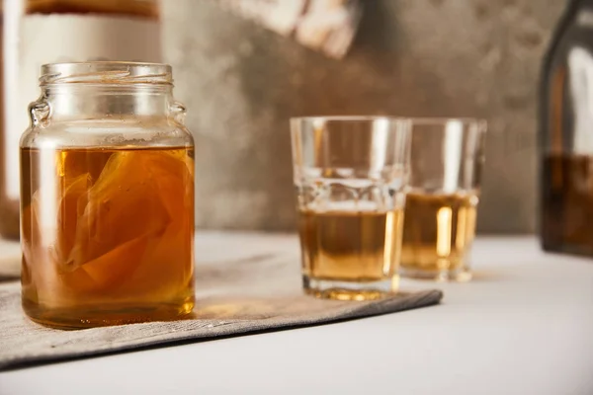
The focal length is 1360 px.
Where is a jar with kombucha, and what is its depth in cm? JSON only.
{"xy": [107, 197], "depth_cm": 73.5}
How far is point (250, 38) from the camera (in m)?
1.184
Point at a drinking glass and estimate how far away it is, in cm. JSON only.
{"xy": [350, 203], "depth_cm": 84.7}
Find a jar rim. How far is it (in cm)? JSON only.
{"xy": [106, 73], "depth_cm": 75.1}
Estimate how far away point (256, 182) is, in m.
1.202
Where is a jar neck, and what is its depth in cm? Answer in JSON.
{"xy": [107, 101], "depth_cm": 75.7}
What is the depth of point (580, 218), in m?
1.063
